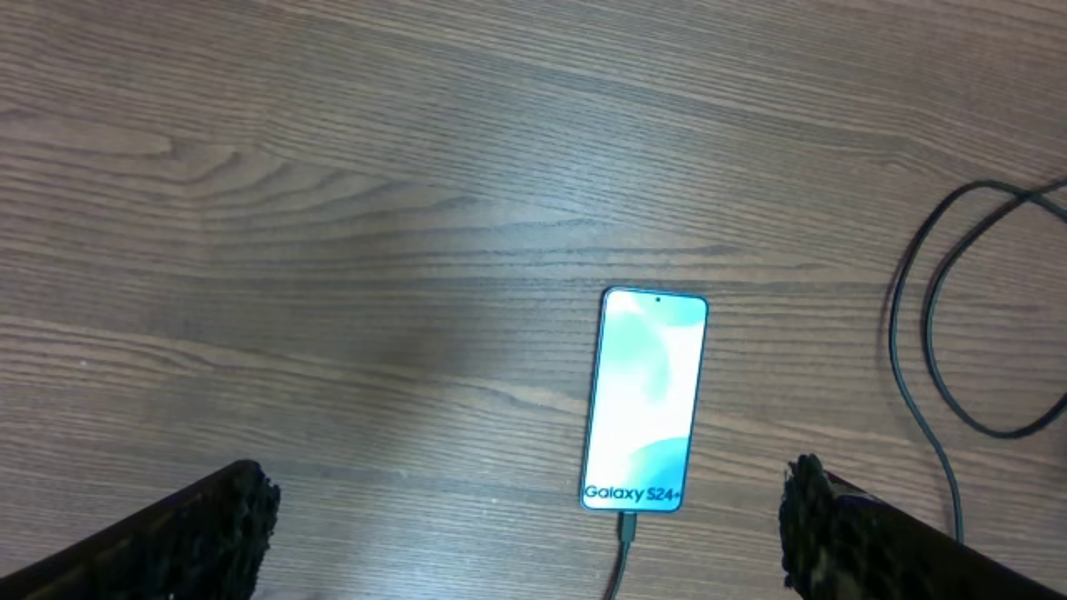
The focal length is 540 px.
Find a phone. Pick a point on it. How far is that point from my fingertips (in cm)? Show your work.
Where the fingertips would meet: at (529, 492), depth ≈ 9.5 cm
Phone: at (654, 322), depth ≈ 37.3 cm
Forward = object depth − fingertip depth = 37.3 − 9.5 = 27.8 cm
Right of the fingertips ≈ 8.3 cm
Down from the fingertips ≈ -1.9 cm
Straight-line distance = √(forward² + right² + down²) = √(27.8² + 8.3² + (-1.9)²) = 29.1 cm
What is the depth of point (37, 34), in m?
0.313
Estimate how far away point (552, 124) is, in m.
0.359
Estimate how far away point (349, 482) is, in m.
0.364
